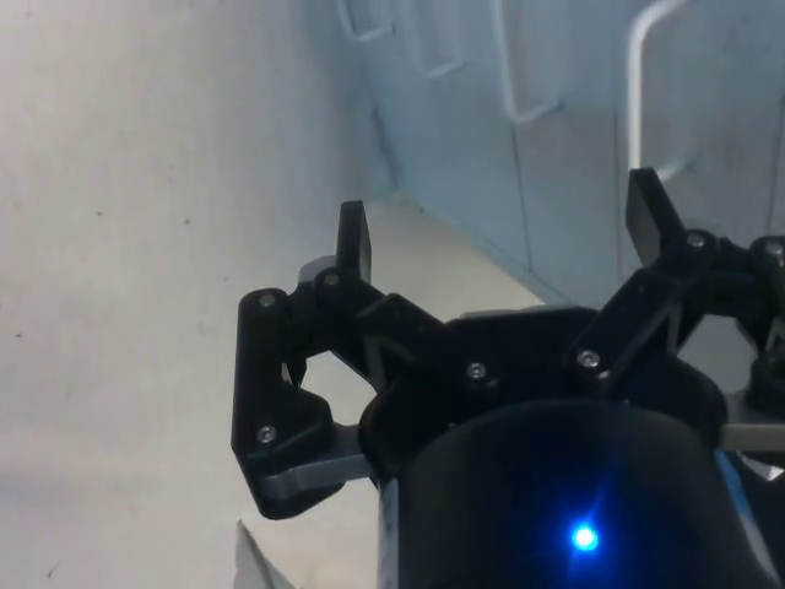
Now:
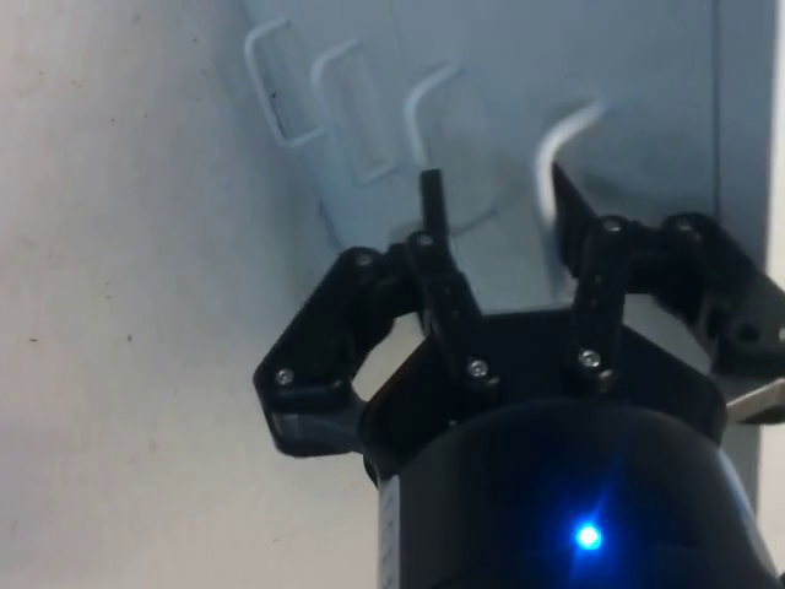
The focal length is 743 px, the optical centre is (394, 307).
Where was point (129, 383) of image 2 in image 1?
[183, 266]
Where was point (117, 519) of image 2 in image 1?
[162, 395]
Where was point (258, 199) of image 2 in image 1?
[316, 96]
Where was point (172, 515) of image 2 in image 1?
[213, 398]
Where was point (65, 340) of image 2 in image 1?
[128, 217]
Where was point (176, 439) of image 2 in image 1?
[222, 325]
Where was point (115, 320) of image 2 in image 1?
[175, 203]
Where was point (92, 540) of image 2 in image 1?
[139, 412]
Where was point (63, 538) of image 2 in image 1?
[112, 407]
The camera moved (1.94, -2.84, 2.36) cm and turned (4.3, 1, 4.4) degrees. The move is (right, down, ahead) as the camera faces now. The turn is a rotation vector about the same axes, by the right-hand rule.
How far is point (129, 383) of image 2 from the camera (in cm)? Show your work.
In image 1: (183, 266)
Lens distortion: small
Without the rotation = (183, 266) rotated by (-4.3, -1, -4.4) degrees = (169, 339)
Shift in y = 339 - 383 = -44 px
Pixels from centre = 339 - 307 = 32 px
Depth = (focal length · move down - pixels from centre · move ahead) / shift = (743 · (-2.84) - 32 · 2.36) / (-44) = (-2110.12 - 75.52) / (-44) = -2185.64 / (-44) = 49.7 cm
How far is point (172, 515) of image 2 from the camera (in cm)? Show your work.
In image 1: (213, 398)
Lens distortion: small
Without the rotation = (213, 398) rotated by (-4.3, -1, -4.4) degrees = (207, 470)
Shift in y = 470 - 515 = -45 px
Pixels from centre = 470 - 307 = 163 px
Depth = (focal length · move down - pixels from centre · move ahead) / shift = (743 · (-2.84) - 163 · 2.36) / (-45) = (-2110.12 - 384.68) / (-45) = -2494.8 / (-45) = 55.4 cm
